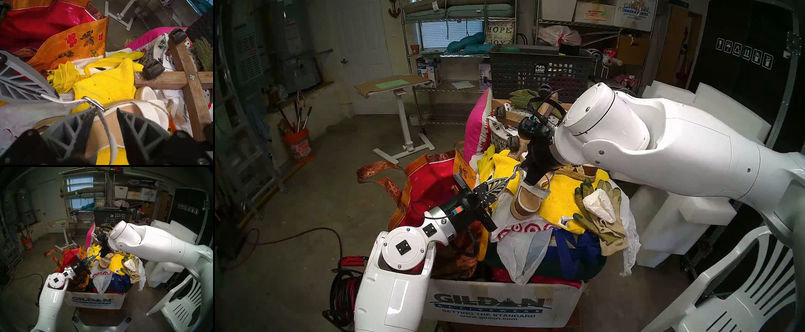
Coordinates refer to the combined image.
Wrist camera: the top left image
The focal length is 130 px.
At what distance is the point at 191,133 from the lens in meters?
0.38

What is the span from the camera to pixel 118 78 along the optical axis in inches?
12.14

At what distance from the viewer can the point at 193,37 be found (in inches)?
22.77

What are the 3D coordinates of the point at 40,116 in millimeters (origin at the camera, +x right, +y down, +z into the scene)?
(-108, 56, 198)

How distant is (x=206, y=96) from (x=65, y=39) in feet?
1.47

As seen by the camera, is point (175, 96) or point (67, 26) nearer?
point (175, 96)

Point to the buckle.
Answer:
(94,103)

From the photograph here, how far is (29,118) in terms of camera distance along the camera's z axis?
0.19 m

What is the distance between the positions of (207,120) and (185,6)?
8.306 feet

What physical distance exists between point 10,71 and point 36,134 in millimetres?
85

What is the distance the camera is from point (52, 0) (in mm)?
345

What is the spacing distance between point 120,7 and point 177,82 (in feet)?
8.06

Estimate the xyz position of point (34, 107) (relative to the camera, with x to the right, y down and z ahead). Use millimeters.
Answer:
(-119, 41, 198)

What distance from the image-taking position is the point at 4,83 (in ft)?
0.38

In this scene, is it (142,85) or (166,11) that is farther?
(166,11)

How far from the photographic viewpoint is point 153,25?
235.9cm

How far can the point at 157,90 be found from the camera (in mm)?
348

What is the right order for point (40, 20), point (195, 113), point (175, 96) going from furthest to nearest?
point (40, 20) → point (175, 96) → point (195, 113)
